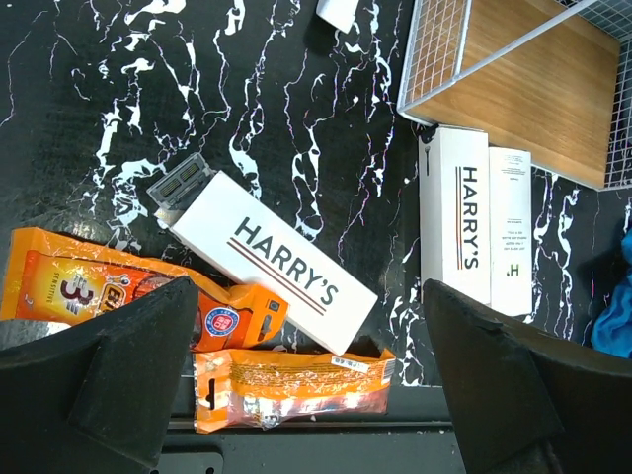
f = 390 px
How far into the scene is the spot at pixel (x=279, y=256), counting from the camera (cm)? Approximately 28.7 centimeters
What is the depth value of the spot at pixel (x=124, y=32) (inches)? Approximately 11.1 inches
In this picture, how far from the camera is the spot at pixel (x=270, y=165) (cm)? Approximately 32.3 centimeters
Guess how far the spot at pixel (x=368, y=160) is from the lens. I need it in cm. Approximately 35.8 centimeters
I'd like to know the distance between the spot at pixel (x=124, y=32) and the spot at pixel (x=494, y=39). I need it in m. Approximately 0.354 meters
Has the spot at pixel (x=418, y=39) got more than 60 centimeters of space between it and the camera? No
